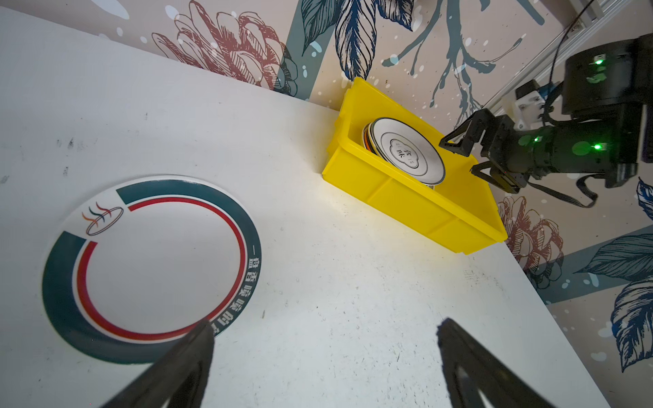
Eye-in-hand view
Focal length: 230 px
**Question:** Please report the distance between the lens and point column 340, row 293. Measure in meters.
**Answer:** 0.315

**Question:** Tell me how far into the scene point column 341, row 277 sits, measured from the camera. Measure in meters.
**Answer:** 0.330

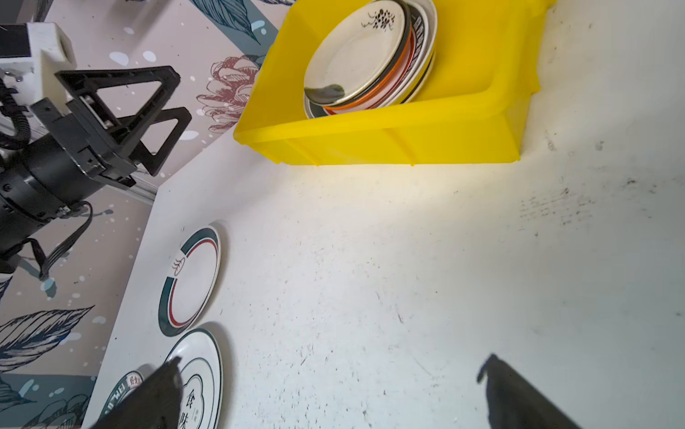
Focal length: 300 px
**Question:** Please report the distance between the lens and point column 253, row 270. Measure in meters.
**Answer:** 0.450

**Question:** Tell me how far into the scene point column 380, row 408 sits, measured from the camera. Measure in meters.
**Answer:** 0.267

